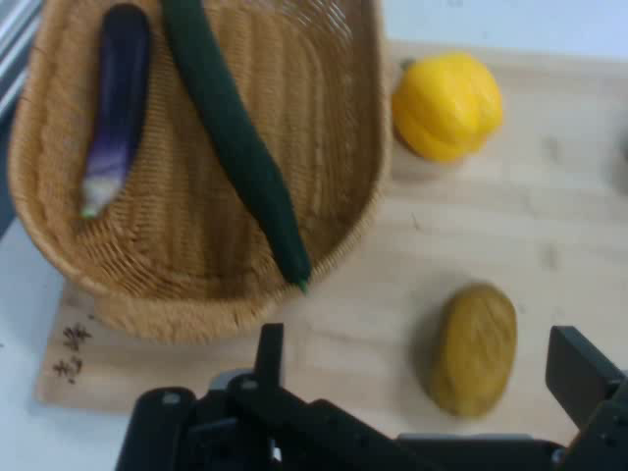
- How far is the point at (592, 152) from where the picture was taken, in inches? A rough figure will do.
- 20 in.
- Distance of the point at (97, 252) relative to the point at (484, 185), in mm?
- 306 mm.
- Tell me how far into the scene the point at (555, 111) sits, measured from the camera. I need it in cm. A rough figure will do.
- 52 cm.
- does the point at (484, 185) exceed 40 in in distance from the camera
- No.
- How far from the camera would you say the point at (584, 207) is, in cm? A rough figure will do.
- 48 cm.
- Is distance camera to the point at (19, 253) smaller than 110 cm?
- Yes.
